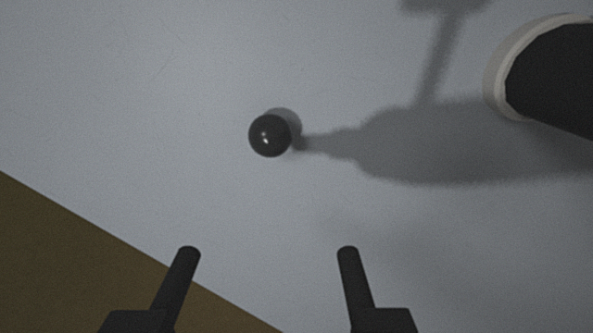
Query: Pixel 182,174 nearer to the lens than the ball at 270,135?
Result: No
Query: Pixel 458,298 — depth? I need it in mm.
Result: Roughly 400 mm
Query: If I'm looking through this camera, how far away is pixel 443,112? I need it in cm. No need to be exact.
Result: Roughly 26 cm
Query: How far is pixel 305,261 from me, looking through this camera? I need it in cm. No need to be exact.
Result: Roughly 35 cm
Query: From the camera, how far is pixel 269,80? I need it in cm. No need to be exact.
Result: Roughly 24 cm
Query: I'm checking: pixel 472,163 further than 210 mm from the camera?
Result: Yes
